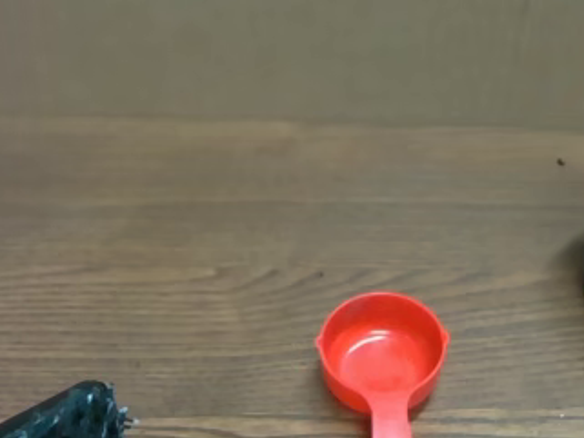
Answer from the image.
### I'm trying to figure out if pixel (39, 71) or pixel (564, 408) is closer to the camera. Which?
pixel (564, 408)

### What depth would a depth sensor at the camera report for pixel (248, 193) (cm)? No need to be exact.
49 cm

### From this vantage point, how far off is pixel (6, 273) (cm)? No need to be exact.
42 cm

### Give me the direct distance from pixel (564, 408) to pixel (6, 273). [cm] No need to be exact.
35 cm

